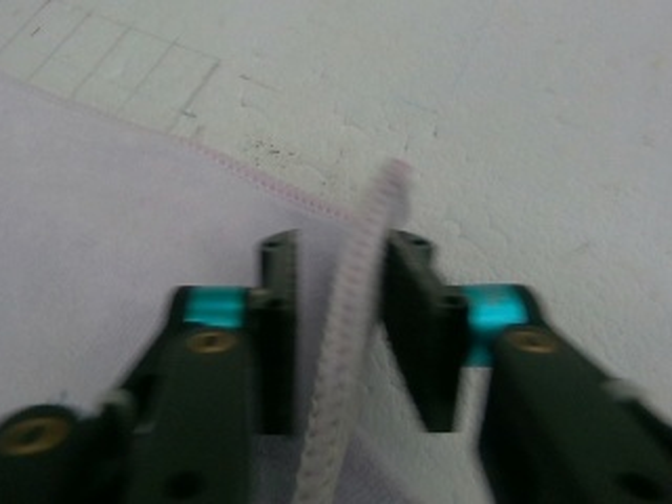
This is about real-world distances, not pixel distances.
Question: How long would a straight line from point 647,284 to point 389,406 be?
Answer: I'd say 0.077 m.

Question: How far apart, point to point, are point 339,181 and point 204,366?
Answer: Close to 0.085 m.

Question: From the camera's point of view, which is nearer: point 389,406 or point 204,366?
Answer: Point 204,366 is closer.

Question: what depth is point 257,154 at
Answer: It's roughly 0.139 m from the lens.

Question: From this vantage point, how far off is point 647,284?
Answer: Looks like 0.126 m.

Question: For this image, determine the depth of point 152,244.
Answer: About 0.127 m.

